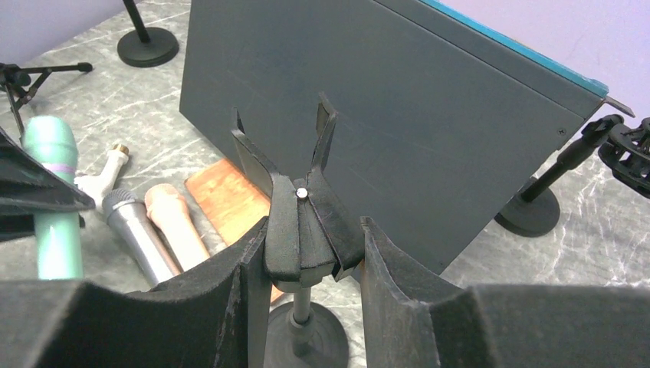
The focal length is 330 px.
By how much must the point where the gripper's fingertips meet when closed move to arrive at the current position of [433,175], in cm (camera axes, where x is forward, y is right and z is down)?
(14.8, 9.7, -2.5)

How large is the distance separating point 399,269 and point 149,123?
57.4 centimetres

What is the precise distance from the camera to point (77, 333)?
3.6 cm

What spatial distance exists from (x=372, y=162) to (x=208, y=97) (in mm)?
272

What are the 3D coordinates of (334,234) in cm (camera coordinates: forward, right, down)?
(12.1, 0.1, 1.9)

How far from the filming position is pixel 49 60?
0.615 metres

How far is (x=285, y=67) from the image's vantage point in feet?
1.196

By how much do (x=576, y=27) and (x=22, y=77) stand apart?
843 mm

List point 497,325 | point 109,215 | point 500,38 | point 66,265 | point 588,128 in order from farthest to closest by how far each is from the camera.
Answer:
point 109,215 → point 588,128 → point 66,265 → point 500,38 → point 497,325

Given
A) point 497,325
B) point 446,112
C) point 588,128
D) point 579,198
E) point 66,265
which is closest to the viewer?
point 497,325

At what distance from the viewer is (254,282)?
0.099 metres

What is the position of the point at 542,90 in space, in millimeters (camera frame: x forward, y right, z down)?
(230, 147, -64)

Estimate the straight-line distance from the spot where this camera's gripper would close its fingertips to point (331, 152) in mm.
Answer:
217

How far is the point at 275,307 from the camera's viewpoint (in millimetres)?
390

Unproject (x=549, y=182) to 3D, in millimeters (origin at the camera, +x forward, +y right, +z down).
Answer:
(450, 299, 0)

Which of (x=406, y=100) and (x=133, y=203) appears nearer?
(x=406, y=100)

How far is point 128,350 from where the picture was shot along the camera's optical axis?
0.045m

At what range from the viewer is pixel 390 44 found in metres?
0.286

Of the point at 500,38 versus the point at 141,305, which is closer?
the point at 141,305

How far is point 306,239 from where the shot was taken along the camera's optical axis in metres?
0.122

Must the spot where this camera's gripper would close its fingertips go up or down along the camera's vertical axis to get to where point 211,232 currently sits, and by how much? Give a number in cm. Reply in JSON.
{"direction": "down", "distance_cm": 4.9}

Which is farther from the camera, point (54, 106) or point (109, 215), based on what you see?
point (54, 106)

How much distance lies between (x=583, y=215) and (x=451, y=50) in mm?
420

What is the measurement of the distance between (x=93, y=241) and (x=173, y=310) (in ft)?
1.574

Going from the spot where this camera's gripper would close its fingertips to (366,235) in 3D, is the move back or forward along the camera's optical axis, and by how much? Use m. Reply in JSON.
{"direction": "back", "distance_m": 0.031}

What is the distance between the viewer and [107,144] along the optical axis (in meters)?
0.518

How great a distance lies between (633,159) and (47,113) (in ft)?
2.596
